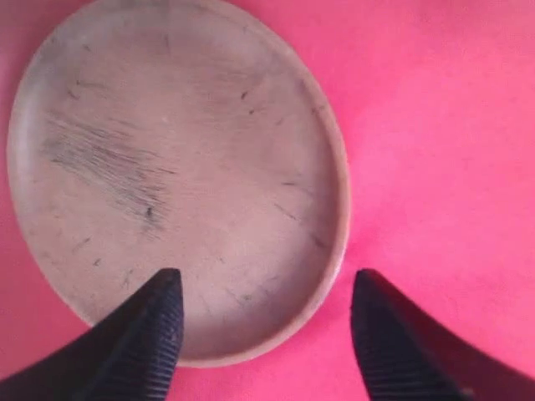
(1) Sideways, where's the red cloth at (426, 79) compared to the fingertips (cm)? Round it. Answer in a sentence.
Solution: The TCP must translate sideways to align with the red cloth at (426, 79), by 5 centimetres right.
(2) In the direction the fingers point, how far is the red cloth at (426, 79) ahead of the jaws (cm)? Round it. Answer in a sentence.
Solution: The forward distance from the fingertips along the gripper's axis to the red cloth at (426, 79) is 4 centimetres.
(3) In the picture from the camera on the wrist, what's the up/down difference between the red cloth at (426, 79) and the gripper's direction line (cm)? Round it. Answer in a sentence.
Solution: In the gripper's frame, the red cloth at (426, 79) sits relative to its pointing line, up or down, at 6 centimetres up.
